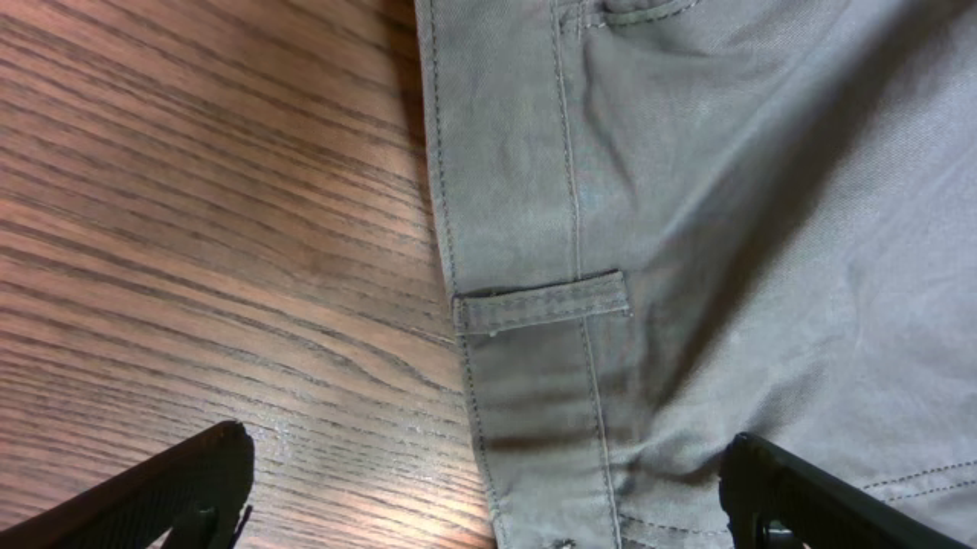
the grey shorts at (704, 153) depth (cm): 13.7
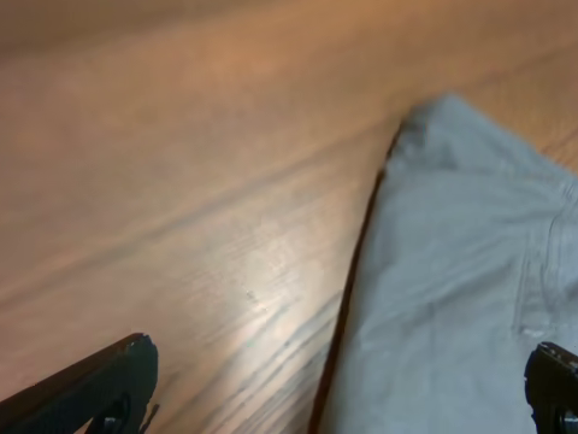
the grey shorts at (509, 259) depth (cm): 31.5
